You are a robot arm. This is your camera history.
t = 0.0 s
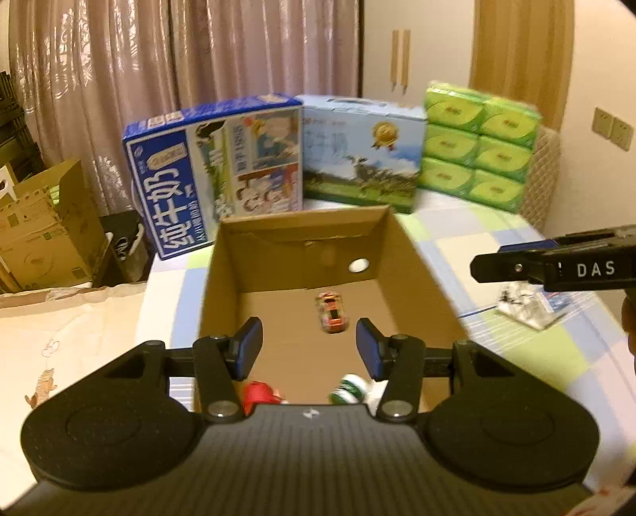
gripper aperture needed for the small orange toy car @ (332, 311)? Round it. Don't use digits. three centimetres
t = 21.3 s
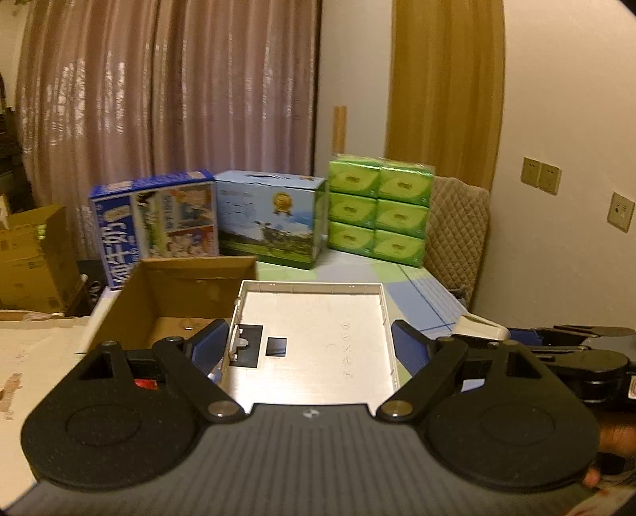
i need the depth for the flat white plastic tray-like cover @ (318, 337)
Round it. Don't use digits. fifteen centimetres
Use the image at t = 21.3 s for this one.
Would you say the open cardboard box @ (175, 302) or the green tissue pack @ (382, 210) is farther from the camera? the green tissue pack
